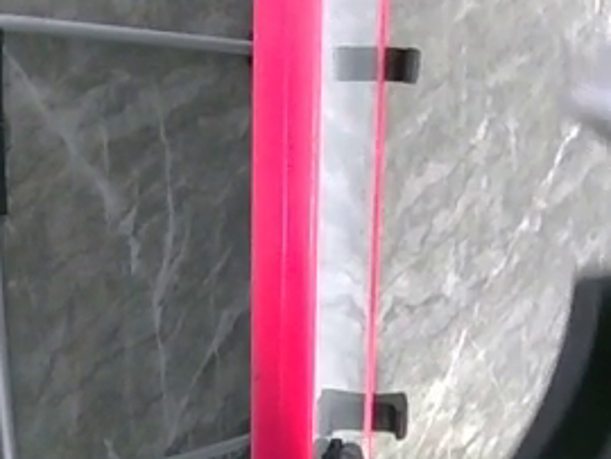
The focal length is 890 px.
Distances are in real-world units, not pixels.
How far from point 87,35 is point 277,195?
22.5cm

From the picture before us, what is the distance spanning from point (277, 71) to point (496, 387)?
42.4 centimetres

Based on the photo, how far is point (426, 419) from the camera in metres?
0.434

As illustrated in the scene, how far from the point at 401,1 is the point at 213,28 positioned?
107mm

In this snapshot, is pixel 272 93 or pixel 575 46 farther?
pixel 575 46

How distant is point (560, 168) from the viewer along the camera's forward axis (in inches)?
19.89

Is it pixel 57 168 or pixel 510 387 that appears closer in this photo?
pixel 57 168

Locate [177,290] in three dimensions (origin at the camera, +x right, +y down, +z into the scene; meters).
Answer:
(-0.046, 0.022, 0.321)

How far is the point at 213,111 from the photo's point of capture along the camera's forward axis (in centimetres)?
32.9

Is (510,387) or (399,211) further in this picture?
(510,387)

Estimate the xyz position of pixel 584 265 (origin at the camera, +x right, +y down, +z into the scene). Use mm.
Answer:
(170, 22, 535)

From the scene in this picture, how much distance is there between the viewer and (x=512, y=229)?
0.476m

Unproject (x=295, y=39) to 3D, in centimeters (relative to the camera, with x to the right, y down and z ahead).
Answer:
(-0.1, -1.6, 8.0)

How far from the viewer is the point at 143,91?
0.307m

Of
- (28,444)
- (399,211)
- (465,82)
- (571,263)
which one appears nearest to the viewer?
(28,444)

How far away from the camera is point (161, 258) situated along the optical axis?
0.316 m

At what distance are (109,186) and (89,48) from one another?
0.143 ft

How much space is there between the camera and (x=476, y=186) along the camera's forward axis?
1.471 ft

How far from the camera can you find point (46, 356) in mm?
286

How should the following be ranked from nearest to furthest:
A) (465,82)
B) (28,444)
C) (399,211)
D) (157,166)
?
(28,444)
(157,166)
(399,211)
(465,82)

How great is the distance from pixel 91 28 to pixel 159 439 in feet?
0.467

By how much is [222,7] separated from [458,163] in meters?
0.156

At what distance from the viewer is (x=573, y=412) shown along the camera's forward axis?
0.215m
